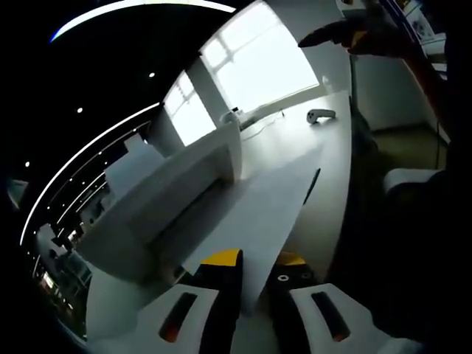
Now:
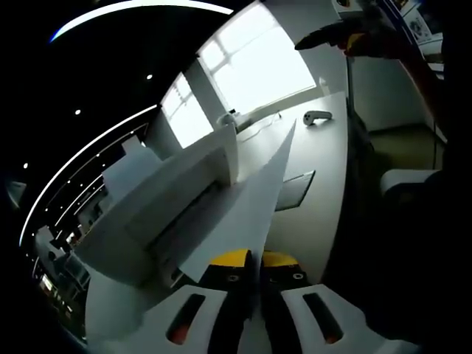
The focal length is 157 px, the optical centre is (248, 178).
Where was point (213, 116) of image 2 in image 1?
[216, 114]
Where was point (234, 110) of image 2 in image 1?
[236, 109]
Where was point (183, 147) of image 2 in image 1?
[185, 144]
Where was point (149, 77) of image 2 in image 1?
[151, 75]
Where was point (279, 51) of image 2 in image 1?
[282, 49]
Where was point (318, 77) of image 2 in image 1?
[321, 75]
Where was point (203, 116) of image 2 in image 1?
[205, 114]
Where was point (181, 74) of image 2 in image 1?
[183, 72]
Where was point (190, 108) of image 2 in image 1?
[193, 106]
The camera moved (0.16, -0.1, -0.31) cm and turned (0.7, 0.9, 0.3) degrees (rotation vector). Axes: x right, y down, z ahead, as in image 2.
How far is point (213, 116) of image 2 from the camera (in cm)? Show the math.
In image 1: (216, 114)
Lens distortion: too large to triangulate
Estimated depth ~ 299.6 cm
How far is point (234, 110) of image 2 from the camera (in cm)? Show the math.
In image 1: (236, 109)
Lens distortion: too large to triangulate
Estimated depth ~ 239.5 cm
